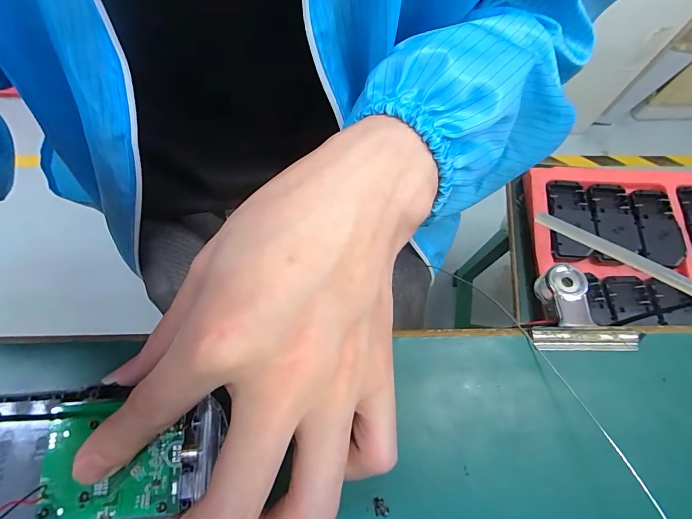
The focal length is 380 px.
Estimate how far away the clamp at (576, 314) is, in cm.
19.6
